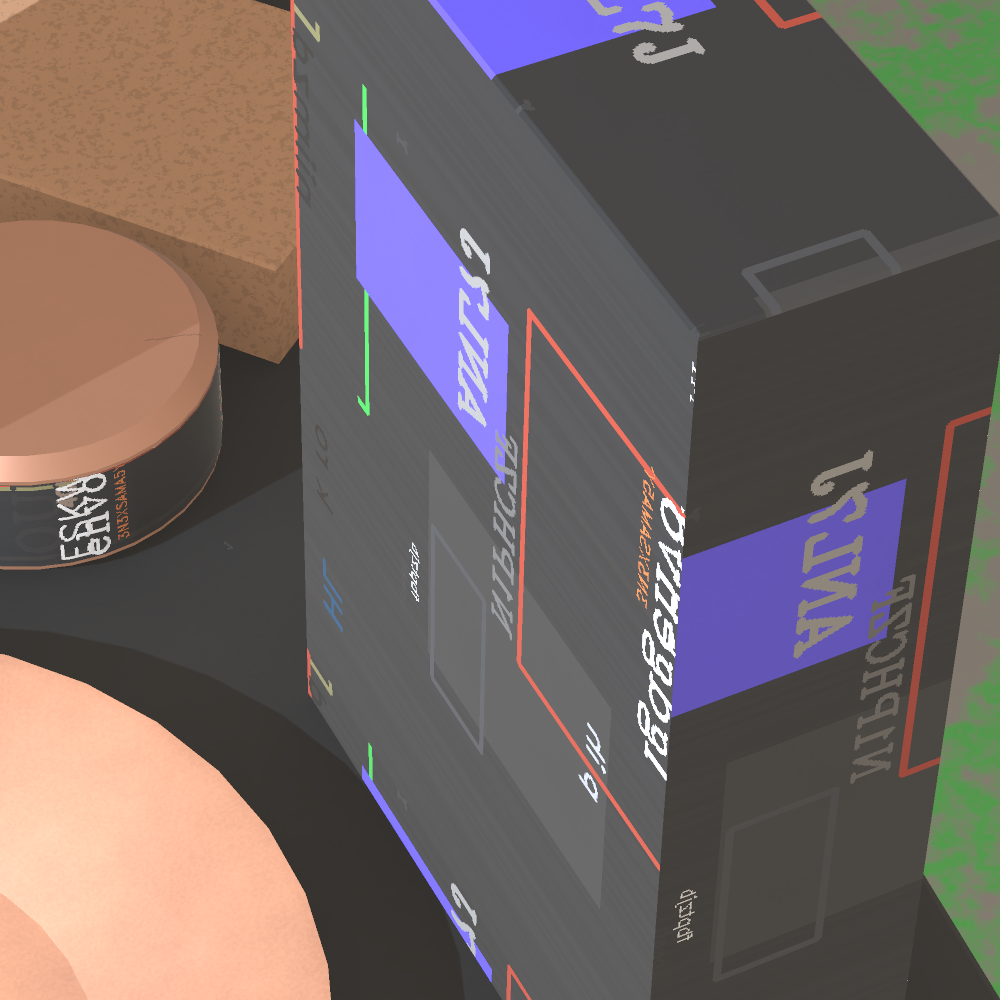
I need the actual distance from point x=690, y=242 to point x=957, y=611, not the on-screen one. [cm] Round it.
Roughly 10 cm.

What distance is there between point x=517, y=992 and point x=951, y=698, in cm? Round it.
Roughly 108 cm.

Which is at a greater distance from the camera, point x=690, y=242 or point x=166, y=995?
Point x=166, y=995.

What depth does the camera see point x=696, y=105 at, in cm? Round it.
Roughly 63 cm.

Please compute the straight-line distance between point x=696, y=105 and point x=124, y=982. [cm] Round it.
Roughly 24 cm.

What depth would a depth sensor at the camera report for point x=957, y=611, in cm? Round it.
Roughly 67 cm.

